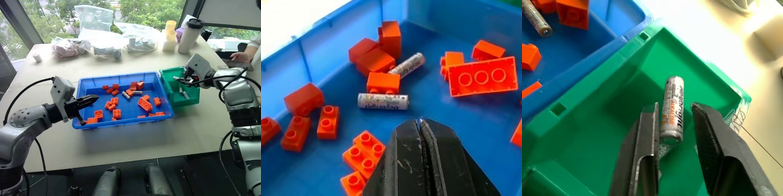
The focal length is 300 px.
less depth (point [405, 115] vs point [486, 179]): Point [486, 179].
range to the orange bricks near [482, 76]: 0.272 metres.
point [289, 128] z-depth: 0.248 metres.
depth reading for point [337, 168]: 0.232 metres.
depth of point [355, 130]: 0.258 metres.
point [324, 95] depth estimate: 0.285 metres.
